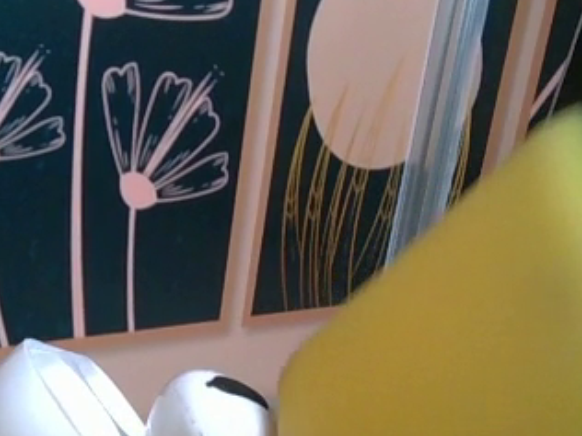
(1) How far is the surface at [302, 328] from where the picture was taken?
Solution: It's about 83.9 cm away.
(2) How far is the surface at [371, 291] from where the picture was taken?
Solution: It's about 7.4 cm away.
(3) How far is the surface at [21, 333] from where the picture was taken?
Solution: It's about 59.2 cm away.
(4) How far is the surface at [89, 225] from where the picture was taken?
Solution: It's about 62.0 cm away.
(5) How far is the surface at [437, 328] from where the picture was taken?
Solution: It's about 6.6 cm away.
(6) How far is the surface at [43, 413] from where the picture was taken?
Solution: It's about 7.1 cm away.
